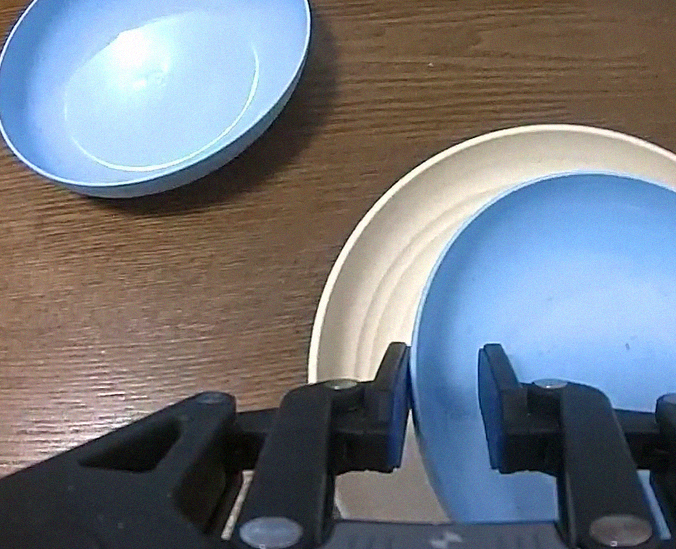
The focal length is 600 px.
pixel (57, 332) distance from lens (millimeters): 223
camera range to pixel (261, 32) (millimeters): 259
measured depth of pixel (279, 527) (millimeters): 67
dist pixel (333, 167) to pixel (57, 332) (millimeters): 135
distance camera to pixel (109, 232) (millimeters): 238
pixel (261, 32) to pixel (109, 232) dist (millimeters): 113
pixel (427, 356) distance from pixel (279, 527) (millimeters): 99
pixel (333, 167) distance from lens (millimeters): 250
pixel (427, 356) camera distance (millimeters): 160
